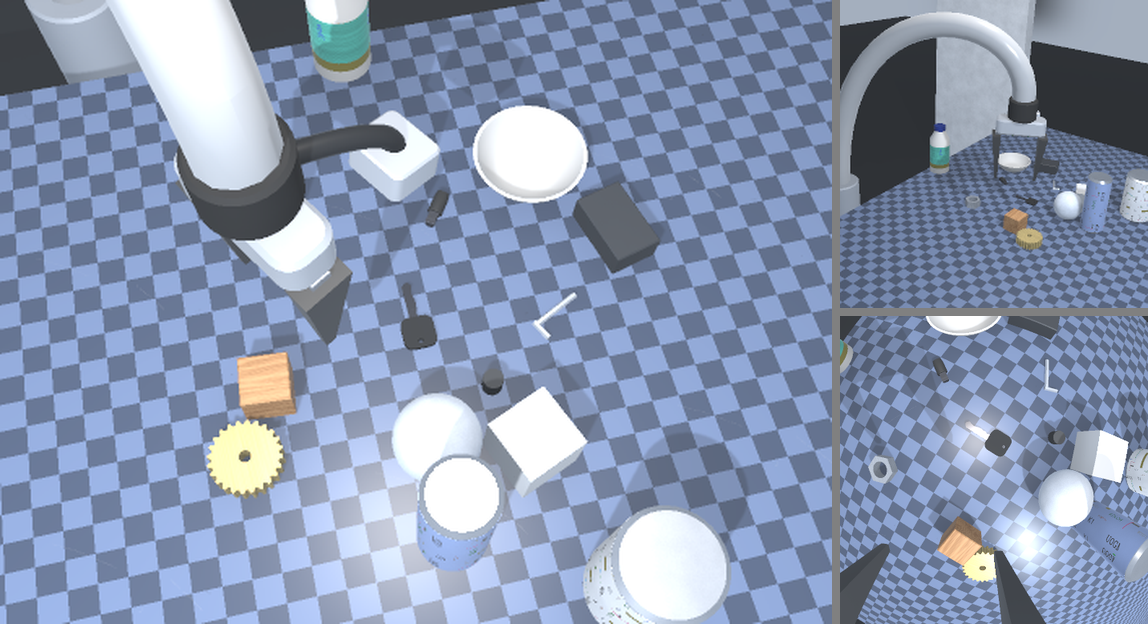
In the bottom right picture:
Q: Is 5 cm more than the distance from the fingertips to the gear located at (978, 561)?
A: no
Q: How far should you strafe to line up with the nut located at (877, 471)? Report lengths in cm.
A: 10.1 left
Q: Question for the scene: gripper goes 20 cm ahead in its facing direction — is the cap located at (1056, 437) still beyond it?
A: no
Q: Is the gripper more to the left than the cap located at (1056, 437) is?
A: yes
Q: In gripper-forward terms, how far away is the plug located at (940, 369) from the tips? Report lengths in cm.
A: 9.9
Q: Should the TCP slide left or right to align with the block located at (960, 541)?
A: right
